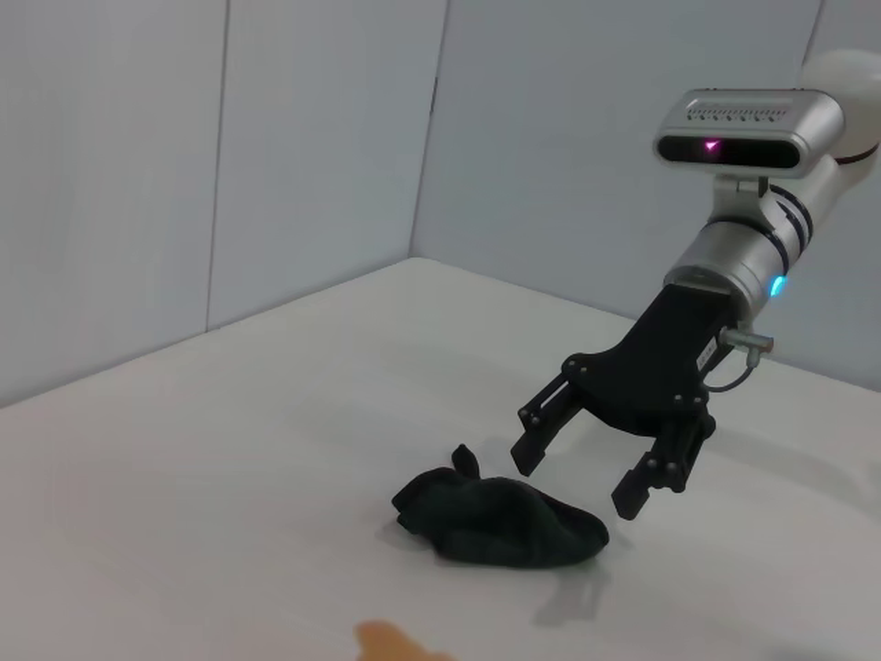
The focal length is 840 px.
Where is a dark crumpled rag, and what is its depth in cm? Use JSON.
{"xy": [496, 523], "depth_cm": 49.9}
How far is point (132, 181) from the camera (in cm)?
61.3
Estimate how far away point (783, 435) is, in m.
0.753
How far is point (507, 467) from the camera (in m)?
0.612
